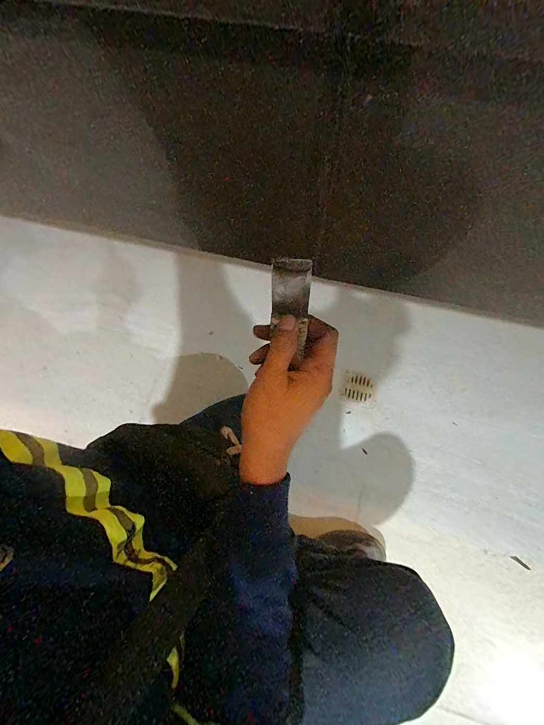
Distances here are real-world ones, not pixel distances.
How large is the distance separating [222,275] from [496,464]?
865 millimetres

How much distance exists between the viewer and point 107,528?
264mm

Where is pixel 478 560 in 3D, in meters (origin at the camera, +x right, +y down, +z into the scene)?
(0.444, 0.427, 0.698)

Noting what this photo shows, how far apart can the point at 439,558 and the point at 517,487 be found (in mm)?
247

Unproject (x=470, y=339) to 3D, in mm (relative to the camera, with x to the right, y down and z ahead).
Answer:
(540, -62, 881)

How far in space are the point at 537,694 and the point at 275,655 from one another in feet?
2.231

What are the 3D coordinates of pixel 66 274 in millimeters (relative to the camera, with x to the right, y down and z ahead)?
(-621, -267, 978)

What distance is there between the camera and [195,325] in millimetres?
928

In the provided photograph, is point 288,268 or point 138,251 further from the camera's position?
point 138,251

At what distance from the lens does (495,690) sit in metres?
0.610

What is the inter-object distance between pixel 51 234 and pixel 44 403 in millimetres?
538

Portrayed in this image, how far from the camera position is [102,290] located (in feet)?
3.138

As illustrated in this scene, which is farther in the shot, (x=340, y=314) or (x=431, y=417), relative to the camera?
(x=340, y=314)

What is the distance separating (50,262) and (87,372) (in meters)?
0.380

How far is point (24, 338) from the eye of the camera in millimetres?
927

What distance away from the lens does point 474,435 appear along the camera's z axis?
0.783 m

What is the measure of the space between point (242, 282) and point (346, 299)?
0.305 metres

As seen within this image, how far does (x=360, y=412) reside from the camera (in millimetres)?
823

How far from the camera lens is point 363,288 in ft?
3.000

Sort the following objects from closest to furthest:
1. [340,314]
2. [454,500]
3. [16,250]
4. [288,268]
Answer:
1. [288,268]
2. [454,500]
3. [340,314]
4. [16,250]

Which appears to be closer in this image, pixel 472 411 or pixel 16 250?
pixel 472 411

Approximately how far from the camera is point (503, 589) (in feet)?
2.216

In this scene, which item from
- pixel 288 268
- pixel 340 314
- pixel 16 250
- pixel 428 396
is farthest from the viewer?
pixel 16 250
